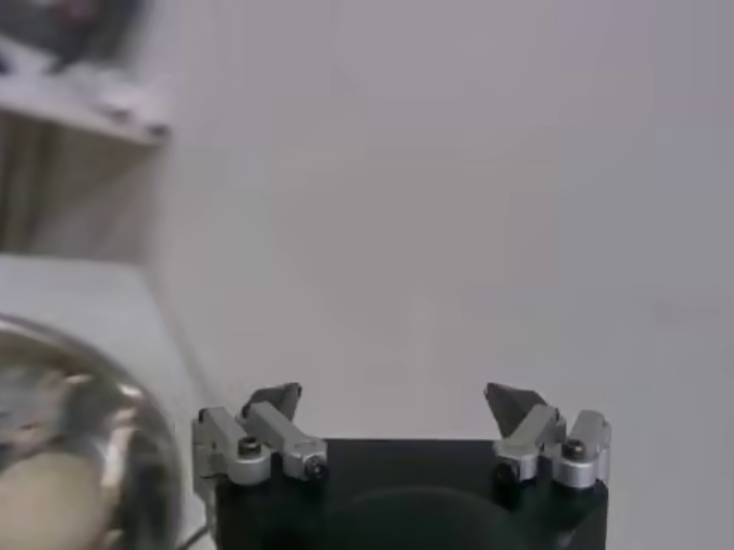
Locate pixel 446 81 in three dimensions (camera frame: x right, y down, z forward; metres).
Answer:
(0.076, -0.186, 0.477)

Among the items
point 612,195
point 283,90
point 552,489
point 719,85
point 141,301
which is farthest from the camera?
point 141,301

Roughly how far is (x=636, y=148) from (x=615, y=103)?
4.1 cm

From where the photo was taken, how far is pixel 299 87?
616mm

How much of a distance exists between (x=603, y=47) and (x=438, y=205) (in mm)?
183

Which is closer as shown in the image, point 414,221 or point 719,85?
point 719,85

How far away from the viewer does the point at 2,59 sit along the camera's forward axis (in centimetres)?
65.3

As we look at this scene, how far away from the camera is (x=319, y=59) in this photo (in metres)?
0.59

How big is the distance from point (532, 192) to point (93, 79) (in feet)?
2.19

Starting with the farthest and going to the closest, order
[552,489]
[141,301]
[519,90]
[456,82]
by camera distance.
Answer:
[141,301] > [456,82] > [519,90] > [552,489]

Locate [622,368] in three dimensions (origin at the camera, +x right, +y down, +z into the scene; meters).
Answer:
(0.177, 0.065, 0.339)

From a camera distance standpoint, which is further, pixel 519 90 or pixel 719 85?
pixel 519 90

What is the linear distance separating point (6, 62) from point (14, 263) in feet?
0.87

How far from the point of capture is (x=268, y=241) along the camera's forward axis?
641 millimetres

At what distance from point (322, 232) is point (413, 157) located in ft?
0.47

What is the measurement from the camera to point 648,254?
1.112 feet

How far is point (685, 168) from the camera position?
32.7cm

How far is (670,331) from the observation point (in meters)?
0.32

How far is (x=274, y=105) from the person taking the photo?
0.65 meters

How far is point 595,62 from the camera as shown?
38.0cm

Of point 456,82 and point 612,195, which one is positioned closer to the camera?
point 612,195

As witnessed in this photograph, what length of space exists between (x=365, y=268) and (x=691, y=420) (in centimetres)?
31.9

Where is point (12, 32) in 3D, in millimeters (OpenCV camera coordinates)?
(-498, -341, 700)
